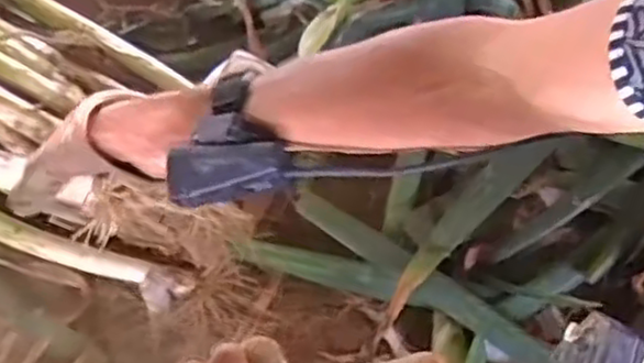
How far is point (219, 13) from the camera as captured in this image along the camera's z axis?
89.6 cm

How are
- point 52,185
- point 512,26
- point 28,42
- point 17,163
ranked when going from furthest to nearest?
point 28,42 > point 17,163 > point 52,185 > point 512,26

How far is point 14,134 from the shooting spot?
75.8 cm

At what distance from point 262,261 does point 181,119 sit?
0.287 meters

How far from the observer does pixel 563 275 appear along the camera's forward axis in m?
0.725

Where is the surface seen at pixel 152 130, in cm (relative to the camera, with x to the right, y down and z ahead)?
(-10.7, -3.2, 49.9)

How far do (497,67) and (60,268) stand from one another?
1.808 feet

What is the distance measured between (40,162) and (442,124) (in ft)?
0.926

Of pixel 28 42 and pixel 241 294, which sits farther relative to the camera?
pixel 28 42

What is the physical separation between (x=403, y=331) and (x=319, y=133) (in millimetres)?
353

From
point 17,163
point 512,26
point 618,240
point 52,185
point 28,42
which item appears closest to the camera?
point 512,26

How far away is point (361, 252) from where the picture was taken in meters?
0.747

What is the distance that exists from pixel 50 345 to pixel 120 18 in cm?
37.3

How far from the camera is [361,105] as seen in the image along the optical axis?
0.417m

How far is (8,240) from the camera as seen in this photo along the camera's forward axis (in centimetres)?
77.2

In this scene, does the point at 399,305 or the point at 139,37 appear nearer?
the point at 399,305

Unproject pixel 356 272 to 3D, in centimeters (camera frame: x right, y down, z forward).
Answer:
(3.5, 8.9, 74.6)

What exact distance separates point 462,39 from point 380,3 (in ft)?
1.304

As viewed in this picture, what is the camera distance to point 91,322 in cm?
75.2

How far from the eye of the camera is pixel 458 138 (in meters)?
0.397

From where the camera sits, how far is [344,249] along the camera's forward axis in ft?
2.496

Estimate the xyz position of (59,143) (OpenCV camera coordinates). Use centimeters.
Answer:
(-16.9, -2.4, 51.7)

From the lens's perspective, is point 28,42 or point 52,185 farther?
point 28,42
